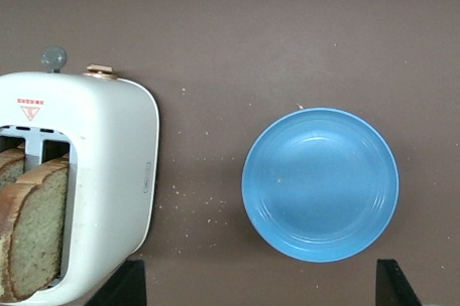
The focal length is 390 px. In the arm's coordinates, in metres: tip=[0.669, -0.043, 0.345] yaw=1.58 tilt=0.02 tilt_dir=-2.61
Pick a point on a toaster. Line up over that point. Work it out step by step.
Toaster: at (94, 116)
Where the gripper would land: (282, 150)
Gap right in the picture ≈ -0.167 m
Gap up in the picture ≈ 0.057 m
Picture right, in the arm's axes = (cos(yaw), sin(yaw)) = (cos(1.58), sin(1.58)) = (-0.009, 1.000)
Picture up, in the arm's axes = (-sin(yaw), cos(yaw)) = (-1.000, -0.009)
Move = gap right · picture right + gap up · picture up = -0.167 · (-0.009, 1.000) + 0.057 · (-1.000, -0.009) = (-0.055, -0.168) m
New position = tip + move = (0.669, -0.043) + (-0.055, -0.168) = (0.614, -0.211) m
Distance to move = √((-0.055)² + (-0.168)²) = 0.177 m
Lined up before moving (within 0.02 m)? 0.177 ≥ 0.02, so no
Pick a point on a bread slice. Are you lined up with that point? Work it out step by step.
Bread slice: at (24, 241)
Where the gripper would land: (282, 150)
Gap right in the picture ≈ -0.200 m
Gap up in the picture ≈ -0.039 m
Picture right, in the arm's axes = (cos(yaw), sin(yaw)) = (cos(1.58), sin(1.58)) = (-0.009, 1.000)
Picture up, in the arm's axes = (-sin(yaw), cos(yaw)) = (-1.000, -0.009)
Move = gap right · picture right + gap up · picture up = -0.200 · (-0.009, 1.000) + (-0.039) · (-1.000, -0.009) = (0.041, -0.200) m
New position = tip + move = (0.669, -0.043) + (0.041, -0.200) = (0.710, -0.243) m
Distance to move = √(0.041² + (-0.200)²) = 0.204 m
Lined up (within 0.02 m)? 0.204 ≥ 0.02, so no
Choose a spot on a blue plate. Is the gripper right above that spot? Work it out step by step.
Blue plate: at (320, 171)
Where the gripper would land: (282, 150)
Gap right in the picture ≈ 0.049 m
Gap up in the picture ≈ -0.029 m
Picture right, in the arm's axes = (cos(yaw), sin(yaw)) = (cos(1.58), sin(1.58)) = (-0.009, 1.000)
Picture up, in the arm's axes = (-sin(yaw), cos(yaw)) = (-1.000, -0.009)
Move = gap right · picture right + gap up · picture up = 0.049 · (-0.009, 1.000) + (-0.029) · (-1.000, -0.009) = (0.029, 0.049) m
New position = tip + move = (0.669, -0.043) + (0.029, 0.049) = (0.698, 0.006) m
Distance to move = √(0.029² + 0.049²) = 0.057 m
Lined up (within 0.02 m)? 0.057 ≥ 0.02, so no
